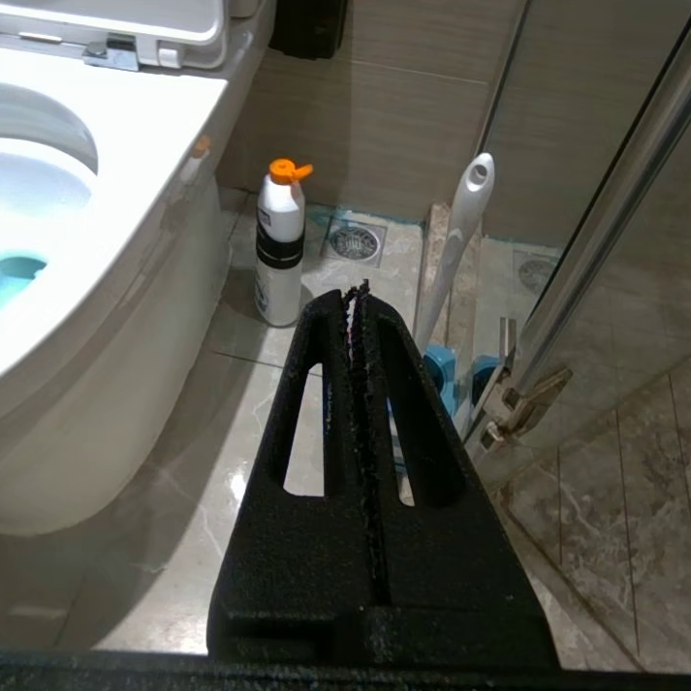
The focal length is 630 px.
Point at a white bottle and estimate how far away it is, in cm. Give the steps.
Position in the image: (280, 200)
Endpoints: (256, 240), (304, 244)
Size in pixels = √((304 − 256)² + (244 − 240)²) = 48 px
True size ≈ 6.3 cm
Distance from the camera = focal length × true size / size in pixels = 630 × 6.3 / 48 = 82.7 cm
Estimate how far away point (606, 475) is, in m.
0.800
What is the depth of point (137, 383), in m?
0.753
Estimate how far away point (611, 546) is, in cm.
74.1
